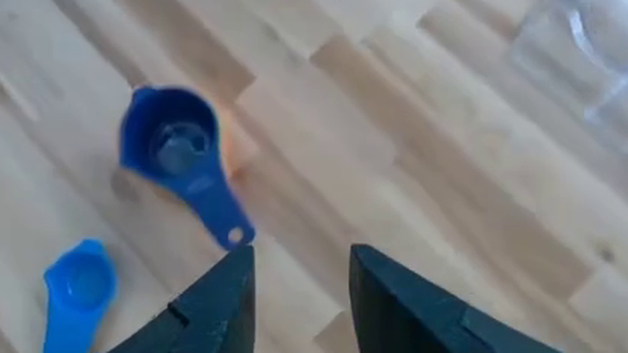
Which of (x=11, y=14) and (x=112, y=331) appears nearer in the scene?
(x=112, y=331)

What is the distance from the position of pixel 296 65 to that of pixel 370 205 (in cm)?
14.2

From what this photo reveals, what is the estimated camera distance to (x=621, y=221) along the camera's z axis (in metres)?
0.416

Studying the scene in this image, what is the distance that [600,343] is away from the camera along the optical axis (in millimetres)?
395

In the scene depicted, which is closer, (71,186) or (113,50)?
(71,186)

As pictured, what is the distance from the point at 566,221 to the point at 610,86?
12.5cm

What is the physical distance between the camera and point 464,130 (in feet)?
1.415

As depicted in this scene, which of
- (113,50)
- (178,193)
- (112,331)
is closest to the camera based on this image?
(178,193)

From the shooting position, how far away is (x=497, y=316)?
0.397 meters

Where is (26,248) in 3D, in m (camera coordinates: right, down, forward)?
(-0.250, 0.062, 0.399)

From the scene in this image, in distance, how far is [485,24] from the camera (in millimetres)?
454

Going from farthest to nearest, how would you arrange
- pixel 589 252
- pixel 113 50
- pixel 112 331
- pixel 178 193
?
1. pixel 113 50
2. pixel 589 252
3. pixel 112 331
4. pixel 178 193

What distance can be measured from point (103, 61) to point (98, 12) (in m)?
0.052

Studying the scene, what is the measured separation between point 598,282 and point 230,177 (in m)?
0.305

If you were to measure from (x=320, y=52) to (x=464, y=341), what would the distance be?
0.403m

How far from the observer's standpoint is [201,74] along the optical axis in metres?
0.439

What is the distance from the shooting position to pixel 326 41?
448mm

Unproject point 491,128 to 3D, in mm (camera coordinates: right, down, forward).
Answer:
(148, -40, 432)

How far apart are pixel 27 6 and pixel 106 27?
0.087 m

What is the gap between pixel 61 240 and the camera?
0.401 meters

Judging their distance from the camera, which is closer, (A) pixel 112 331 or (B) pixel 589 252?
(A) pixel 112 331

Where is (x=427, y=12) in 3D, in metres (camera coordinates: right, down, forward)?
(0.101, -0.148, 0.456)

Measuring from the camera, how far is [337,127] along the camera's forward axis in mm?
430
